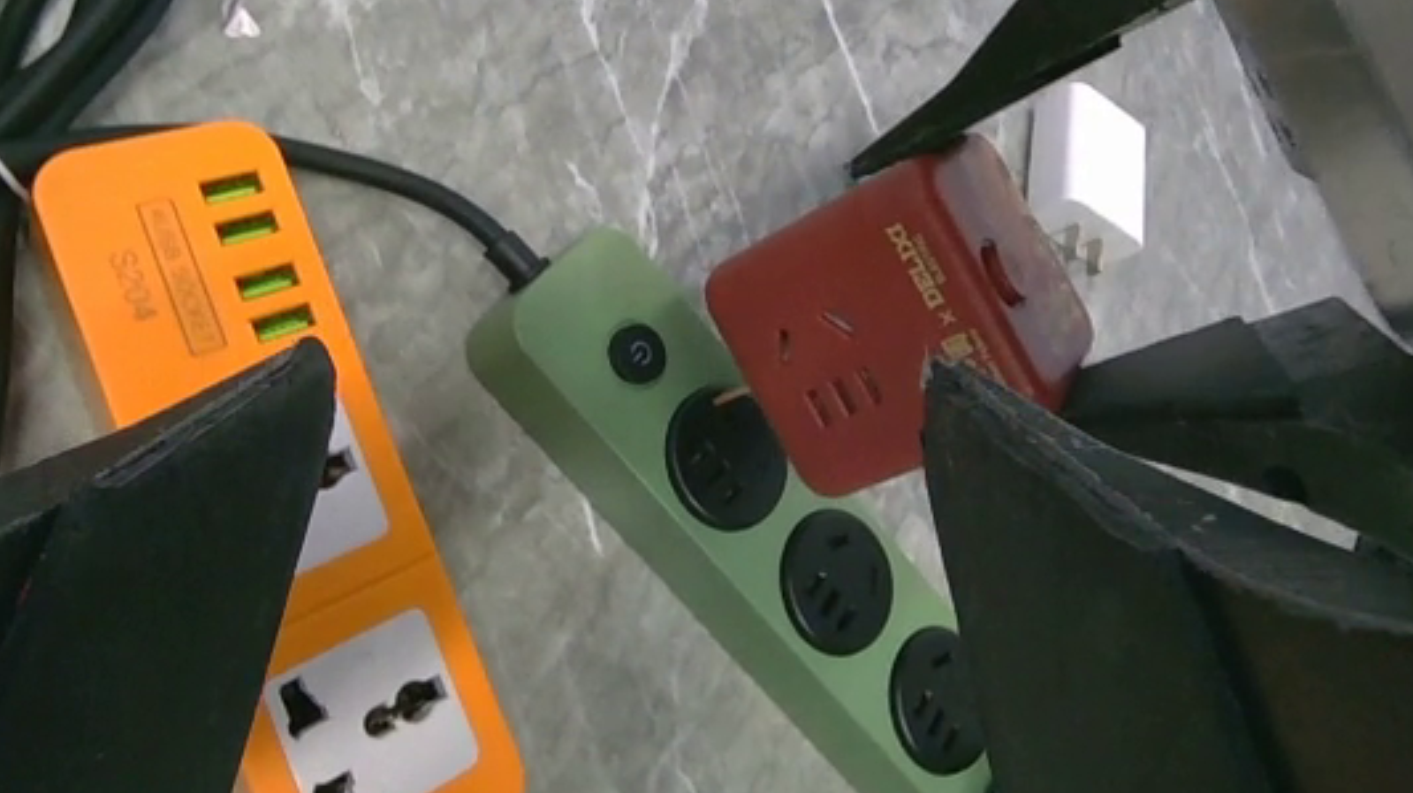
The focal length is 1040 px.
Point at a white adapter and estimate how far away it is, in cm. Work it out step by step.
Pixel: (1088, 144)
Edges: (1085, 86), (1085, 266)
Size in the image = 266 - 86 = 180 px
Physical size: about 7.2 cm
Distance from the camera = focal length * physical size / size in the image = 1040 * 7.2 / 180 = 41.6 cm
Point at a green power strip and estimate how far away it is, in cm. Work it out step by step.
Pixel: (600, 356)
Edges: (712, 632), (855, 501)
Size in the image = sqrt((855 - 712)^2 + (632 - 501)^2) = 194 px
Physical size: about 5.2 cm
Distance from the camera = focal length * physical size / size in the image = 1040 * 5.2 / 194 = 27.9 cm
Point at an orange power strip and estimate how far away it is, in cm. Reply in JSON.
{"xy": [383, 765], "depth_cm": 19.8}
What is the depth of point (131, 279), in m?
0.203
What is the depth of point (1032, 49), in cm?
17.3
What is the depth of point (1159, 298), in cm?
43.9
